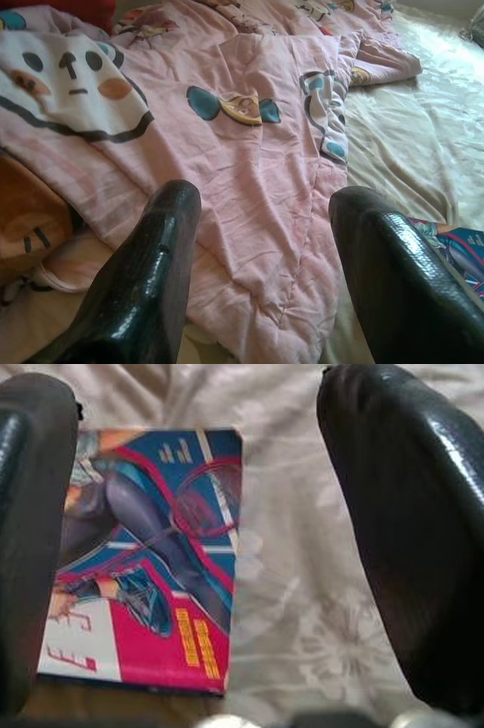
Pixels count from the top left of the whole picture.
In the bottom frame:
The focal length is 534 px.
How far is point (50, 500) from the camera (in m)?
0.079
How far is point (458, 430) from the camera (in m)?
0.065
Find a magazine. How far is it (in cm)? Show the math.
Pixel: (146, 552)
Endpoints: (132, 684), (156, 431)
Apparent size = √((156 − 132)² + (684 − 431)²) = 254 px
Actual size ≈ 14.7 cm
Depth = focal length × actual size ÷ apparent size = 534 × 14.7 ÷ 254 = 30.9 cm
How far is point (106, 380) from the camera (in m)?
0.381
